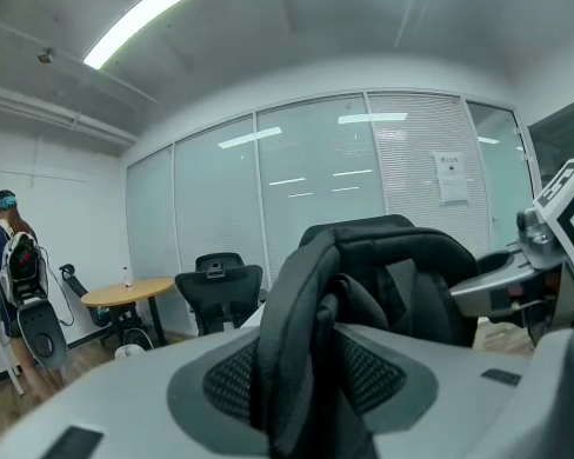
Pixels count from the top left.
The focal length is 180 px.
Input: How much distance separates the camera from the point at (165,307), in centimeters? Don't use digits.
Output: one hundred ninety-four centimetres
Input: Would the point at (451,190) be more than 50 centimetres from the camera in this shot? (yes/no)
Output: yes
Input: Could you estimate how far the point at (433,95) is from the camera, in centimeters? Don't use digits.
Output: one hundred fifteen centimetres
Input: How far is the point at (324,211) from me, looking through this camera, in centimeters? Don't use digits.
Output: one hundred forty-five centimetres
